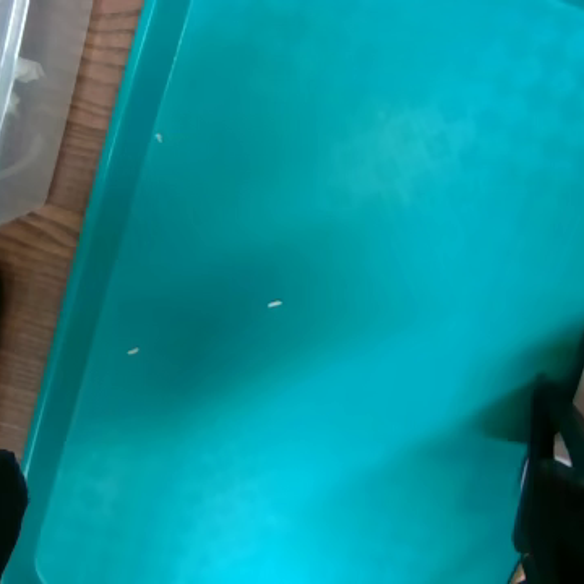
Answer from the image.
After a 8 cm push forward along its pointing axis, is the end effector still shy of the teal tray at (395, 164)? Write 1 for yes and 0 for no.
1

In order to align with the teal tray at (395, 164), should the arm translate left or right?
right

